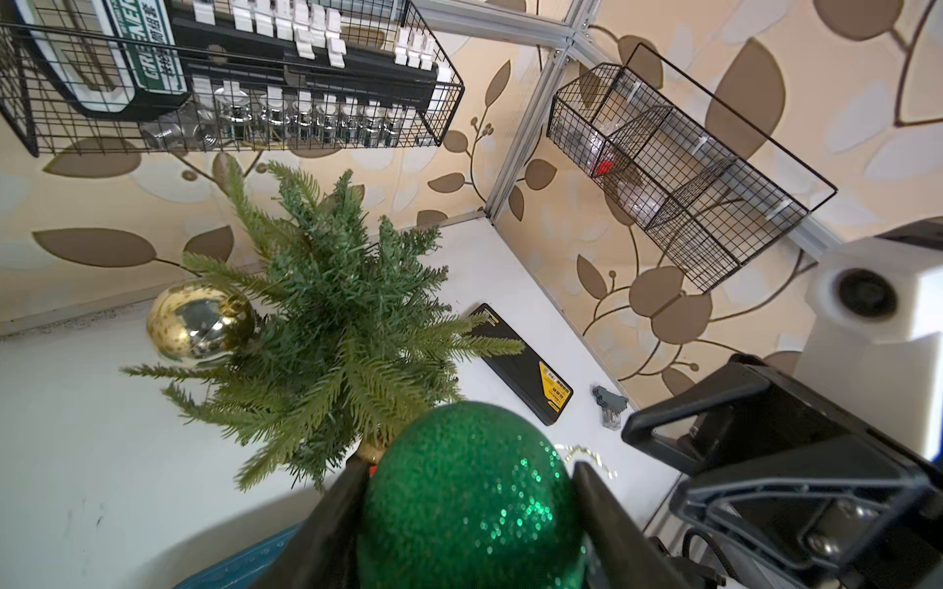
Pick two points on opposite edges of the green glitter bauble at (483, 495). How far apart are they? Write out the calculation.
True span ≈ 4.9 cm
Opposite edges: (366, 495), (574, 495)
Apparent span = 574 - 366 = 208 px
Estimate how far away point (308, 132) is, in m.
0.344
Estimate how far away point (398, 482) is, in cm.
7.2
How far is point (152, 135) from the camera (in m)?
0.263
